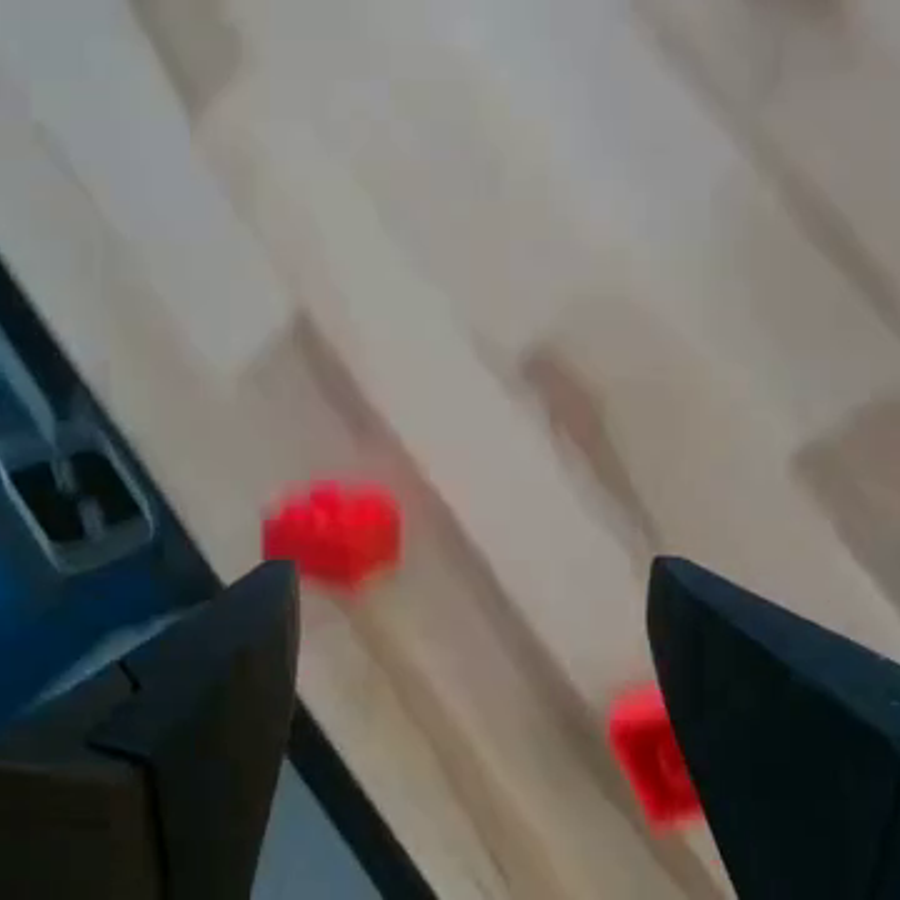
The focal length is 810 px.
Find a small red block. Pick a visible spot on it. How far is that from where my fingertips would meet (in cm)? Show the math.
Where the fingertips would meet: pixel (484, 591), depth ≈ 10.9 cm
Small red block: pixel (643, 738), depth ≈ 22.1 cm
Forward = object depth - fingertip depth = 22.1 - 10.9 = 11.2 cm
Right of the fingertips ≈ 5.4 cm
Down from the fingertips ≈ 5.9 cm
Straight-line distance = √(forward² + right² + down²) = √(11.2² + 5.4² + 5.9²) = 13.8 cm
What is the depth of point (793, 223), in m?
0.197
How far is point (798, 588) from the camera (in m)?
0.213
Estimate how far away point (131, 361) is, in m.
0.293
